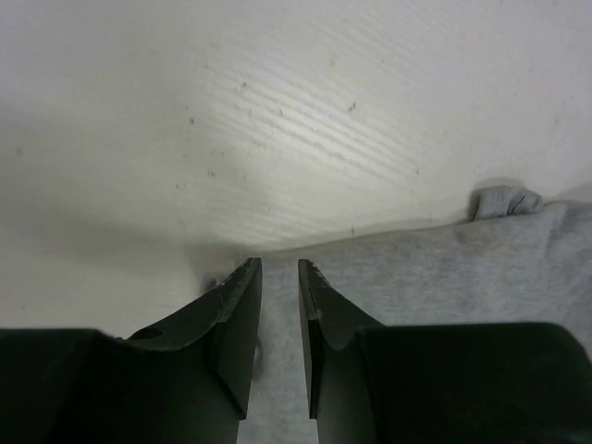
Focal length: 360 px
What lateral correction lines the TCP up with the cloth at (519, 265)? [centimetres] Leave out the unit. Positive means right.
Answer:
+15.6
